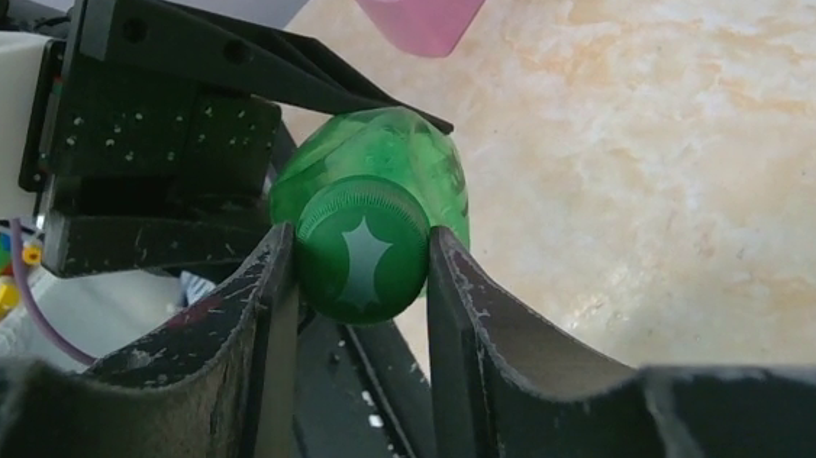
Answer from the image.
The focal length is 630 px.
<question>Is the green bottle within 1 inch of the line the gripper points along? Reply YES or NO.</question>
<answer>YES.</answer>
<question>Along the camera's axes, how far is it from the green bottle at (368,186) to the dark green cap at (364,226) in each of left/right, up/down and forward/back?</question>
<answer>0.0 inches left, 0.3 inches down, 0.3 inches back.</answer>
